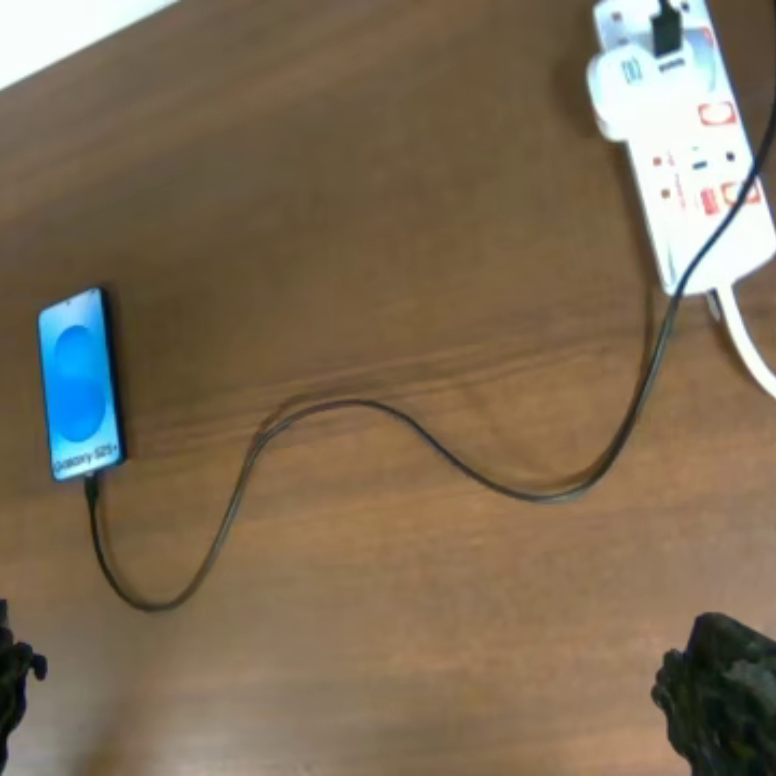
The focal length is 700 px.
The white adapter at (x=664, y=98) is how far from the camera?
~0.41 m

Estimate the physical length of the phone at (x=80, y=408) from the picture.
~0.16 m

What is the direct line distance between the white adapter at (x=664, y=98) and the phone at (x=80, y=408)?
~0.49 m

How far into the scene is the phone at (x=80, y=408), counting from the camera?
~0.59 m

